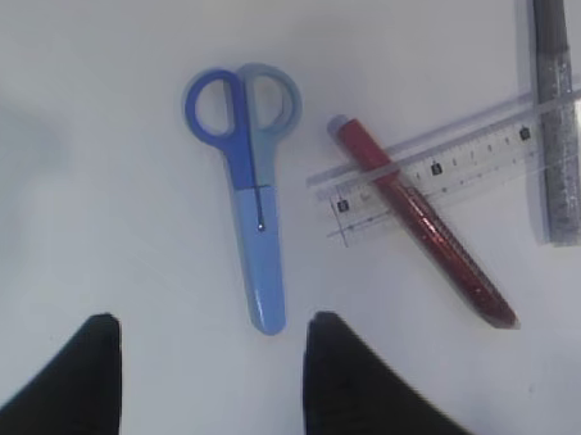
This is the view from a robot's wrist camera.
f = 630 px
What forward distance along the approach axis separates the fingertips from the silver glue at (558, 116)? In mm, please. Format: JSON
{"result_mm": 205}

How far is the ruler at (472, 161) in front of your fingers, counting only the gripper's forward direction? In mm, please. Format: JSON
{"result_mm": 187}

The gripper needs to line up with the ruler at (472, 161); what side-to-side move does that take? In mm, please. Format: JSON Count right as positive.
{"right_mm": 125}

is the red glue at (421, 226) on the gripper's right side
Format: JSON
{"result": true}

